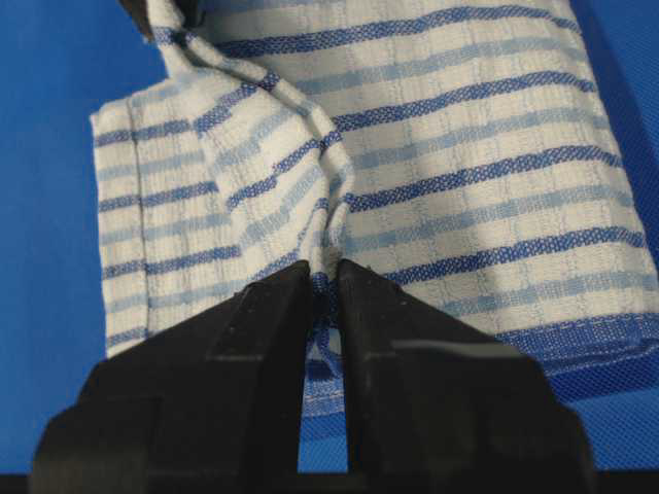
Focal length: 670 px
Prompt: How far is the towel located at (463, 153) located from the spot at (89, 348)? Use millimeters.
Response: 157 mm

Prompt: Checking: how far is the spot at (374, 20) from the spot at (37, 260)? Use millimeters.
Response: 163 mm

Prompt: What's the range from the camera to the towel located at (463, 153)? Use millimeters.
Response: 222 mm

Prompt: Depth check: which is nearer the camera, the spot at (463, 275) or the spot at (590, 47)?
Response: the spot at (463, 275)

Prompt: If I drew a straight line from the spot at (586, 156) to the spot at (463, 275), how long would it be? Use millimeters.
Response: 54 mm

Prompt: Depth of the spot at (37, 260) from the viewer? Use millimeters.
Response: 272 mm

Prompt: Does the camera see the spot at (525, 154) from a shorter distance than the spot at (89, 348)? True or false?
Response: true

